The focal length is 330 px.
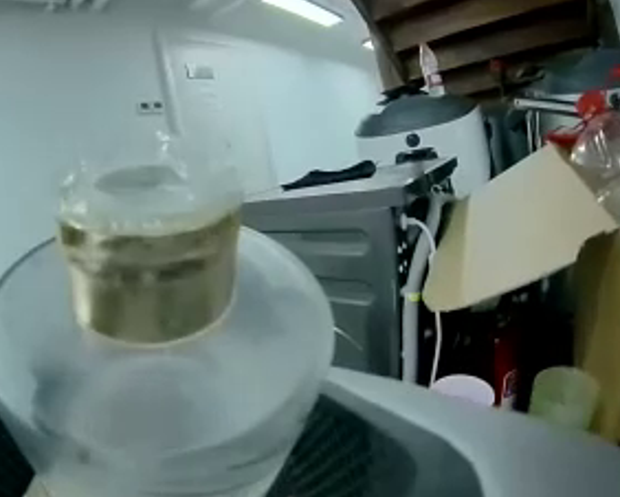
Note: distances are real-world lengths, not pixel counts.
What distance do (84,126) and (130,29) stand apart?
34.96 inches

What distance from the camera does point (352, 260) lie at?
0.648 meters

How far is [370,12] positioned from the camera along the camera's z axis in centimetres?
176.9

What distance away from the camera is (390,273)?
61.7 cm

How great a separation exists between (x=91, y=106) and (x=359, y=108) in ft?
13.563

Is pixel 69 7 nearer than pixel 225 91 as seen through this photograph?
Yes

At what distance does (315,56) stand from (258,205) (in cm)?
402.7

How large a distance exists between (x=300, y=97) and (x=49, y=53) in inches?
107.79

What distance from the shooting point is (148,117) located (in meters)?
1.994

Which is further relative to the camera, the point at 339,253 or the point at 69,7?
the point at 69,7

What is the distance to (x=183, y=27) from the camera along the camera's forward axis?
223.1 cm

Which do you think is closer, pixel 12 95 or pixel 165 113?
pixel 12 95

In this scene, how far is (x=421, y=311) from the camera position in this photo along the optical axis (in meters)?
0.630

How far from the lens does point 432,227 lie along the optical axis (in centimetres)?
64.2

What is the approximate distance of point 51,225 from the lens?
1.466 meters

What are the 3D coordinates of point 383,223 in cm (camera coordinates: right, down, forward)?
(12.4, -4.1, 59.8)

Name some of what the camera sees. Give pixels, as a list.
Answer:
- bottle (150,396)
- yellowish cap (150,264)

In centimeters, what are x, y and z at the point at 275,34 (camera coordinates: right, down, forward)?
(-21.5, -235.5, 331.8)
